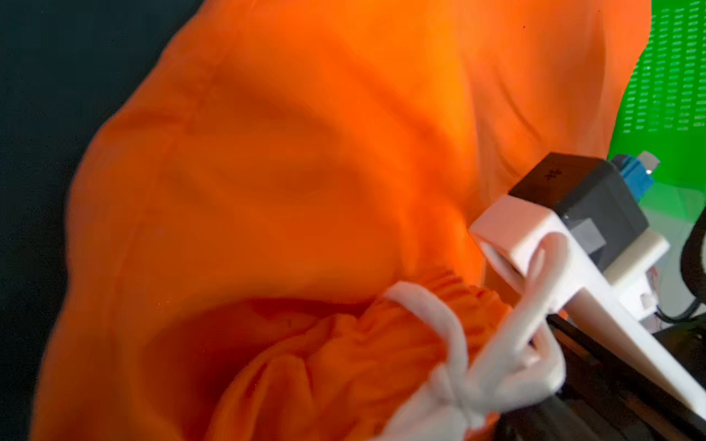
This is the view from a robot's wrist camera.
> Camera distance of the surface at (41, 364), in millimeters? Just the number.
72
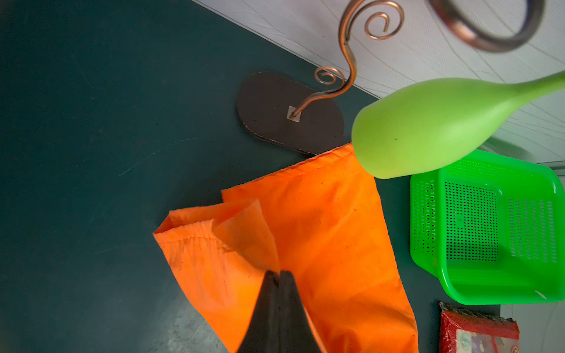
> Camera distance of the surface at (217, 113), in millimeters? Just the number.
355
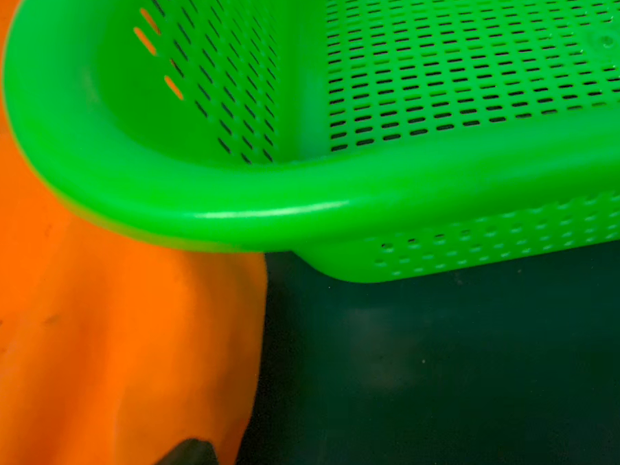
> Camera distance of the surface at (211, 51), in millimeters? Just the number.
169
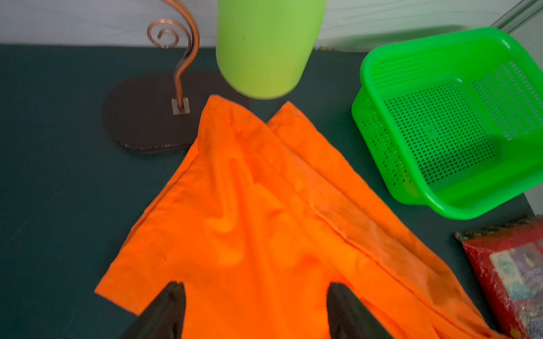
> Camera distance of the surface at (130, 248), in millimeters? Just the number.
273
